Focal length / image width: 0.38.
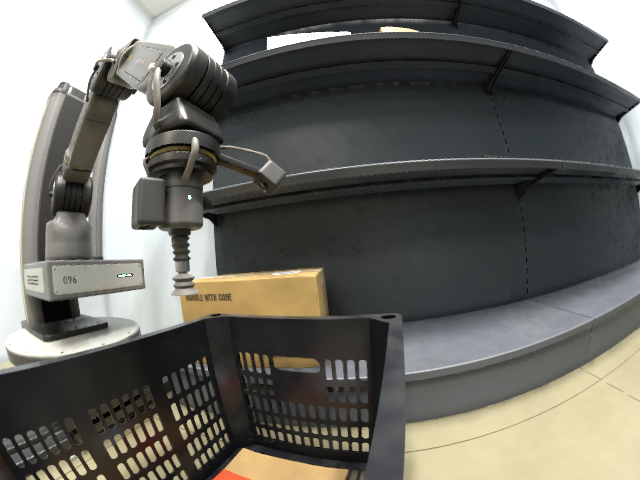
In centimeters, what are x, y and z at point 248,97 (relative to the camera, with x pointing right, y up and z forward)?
(-29.0, 57.7, 85.2)

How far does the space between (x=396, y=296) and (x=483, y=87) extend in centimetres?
96.8

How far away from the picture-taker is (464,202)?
0.77m

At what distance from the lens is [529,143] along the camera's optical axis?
0.72 metres

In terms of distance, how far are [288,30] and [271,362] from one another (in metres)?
1.36

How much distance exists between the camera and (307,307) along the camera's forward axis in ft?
1.71

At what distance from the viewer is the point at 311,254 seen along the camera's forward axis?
84.5 cm

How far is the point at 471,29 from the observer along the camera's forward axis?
76.3 cm

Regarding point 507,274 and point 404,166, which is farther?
point 507,274

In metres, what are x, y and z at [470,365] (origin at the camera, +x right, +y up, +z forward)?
(0.318, -0.266, 0.405)

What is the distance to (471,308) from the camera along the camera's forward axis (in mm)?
743

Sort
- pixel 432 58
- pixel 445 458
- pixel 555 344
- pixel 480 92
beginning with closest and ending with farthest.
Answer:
pixel 445 458 < pixel 555 344 < pixel 432 58 < pixel 480 92

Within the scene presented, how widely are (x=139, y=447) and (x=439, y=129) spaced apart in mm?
1159

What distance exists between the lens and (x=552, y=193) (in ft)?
2.27

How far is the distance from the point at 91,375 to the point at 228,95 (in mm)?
349

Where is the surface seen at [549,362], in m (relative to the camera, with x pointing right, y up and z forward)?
(0.579, -0.309, 0.369)

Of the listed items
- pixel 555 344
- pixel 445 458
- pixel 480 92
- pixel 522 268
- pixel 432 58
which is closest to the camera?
pixel 445 458

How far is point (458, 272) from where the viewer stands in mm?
759

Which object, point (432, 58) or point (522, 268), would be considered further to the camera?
point (522, 268)

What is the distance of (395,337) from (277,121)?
90.4 cm

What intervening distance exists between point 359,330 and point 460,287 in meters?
0.61

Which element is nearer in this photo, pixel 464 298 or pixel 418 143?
pixel 464 298

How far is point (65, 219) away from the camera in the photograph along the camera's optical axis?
13.81 inches
